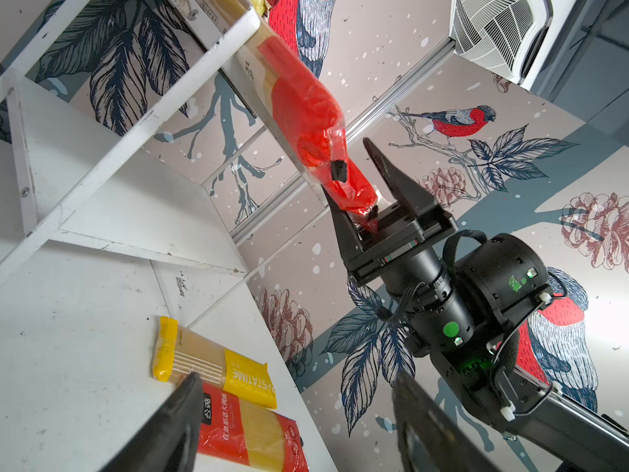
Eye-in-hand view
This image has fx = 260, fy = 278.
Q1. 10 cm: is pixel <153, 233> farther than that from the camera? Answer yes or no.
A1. yes

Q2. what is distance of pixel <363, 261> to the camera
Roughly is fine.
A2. around 24 cm

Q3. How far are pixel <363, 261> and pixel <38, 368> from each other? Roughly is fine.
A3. around 34 cm

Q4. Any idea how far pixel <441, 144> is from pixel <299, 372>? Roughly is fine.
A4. around 74 cm

